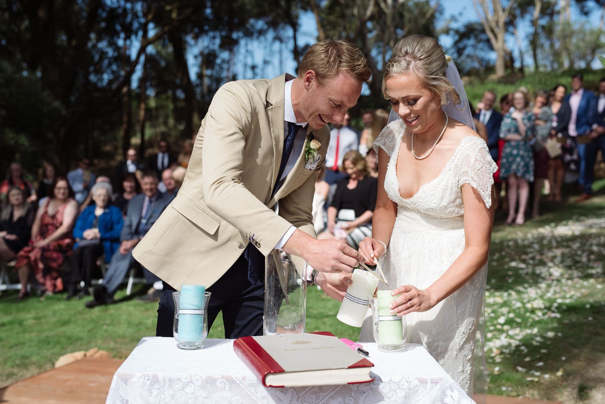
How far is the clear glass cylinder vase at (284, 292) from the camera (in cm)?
229.3
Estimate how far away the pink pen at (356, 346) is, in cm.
208.0
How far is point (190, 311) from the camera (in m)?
2.055
